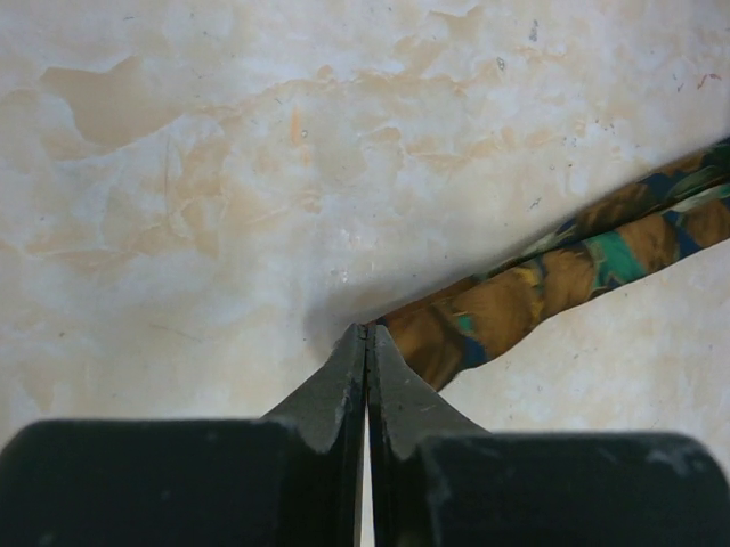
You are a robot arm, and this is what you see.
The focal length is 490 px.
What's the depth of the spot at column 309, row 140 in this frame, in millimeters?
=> 196 millimeters.
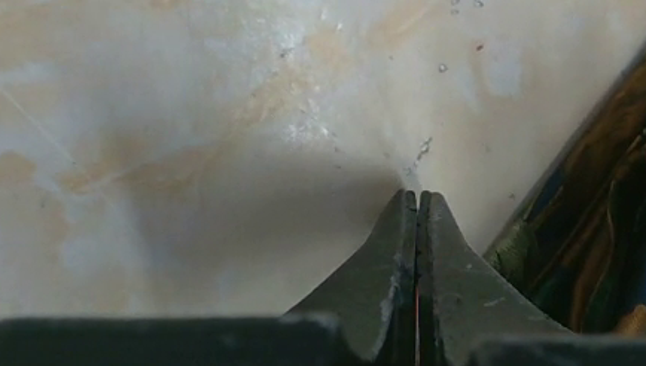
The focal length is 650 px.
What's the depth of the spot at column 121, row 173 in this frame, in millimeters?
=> 123 millimeters.
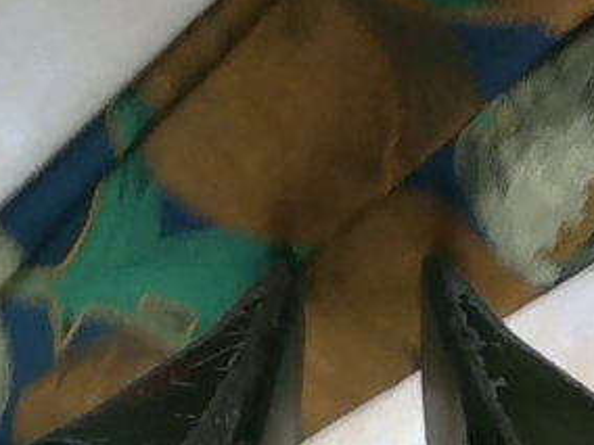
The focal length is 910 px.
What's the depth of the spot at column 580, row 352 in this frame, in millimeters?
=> 162 millimeters.
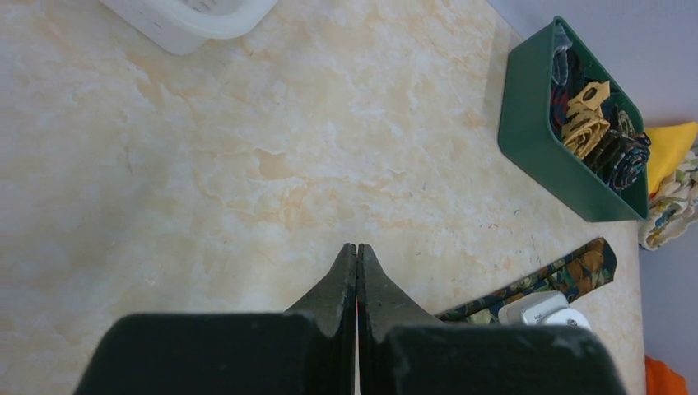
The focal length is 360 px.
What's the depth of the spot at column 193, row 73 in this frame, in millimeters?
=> 302 millimeters.
